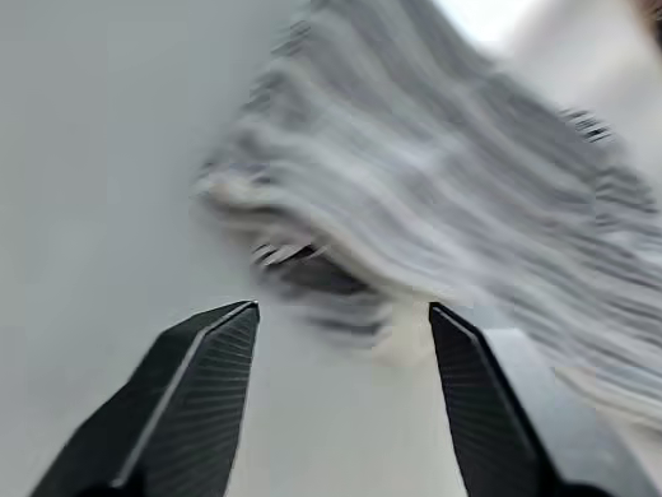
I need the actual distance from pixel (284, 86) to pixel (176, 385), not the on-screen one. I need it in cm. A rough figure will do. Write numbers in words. Fifteen centimetres.
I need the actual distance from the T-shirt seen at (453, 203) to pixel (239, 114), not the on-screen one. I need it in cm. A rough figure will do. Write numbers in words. Eleven centimetres.
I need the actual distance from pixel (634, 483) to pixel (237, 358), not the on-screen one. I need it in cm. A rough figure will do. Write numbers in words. Seven centimetres.
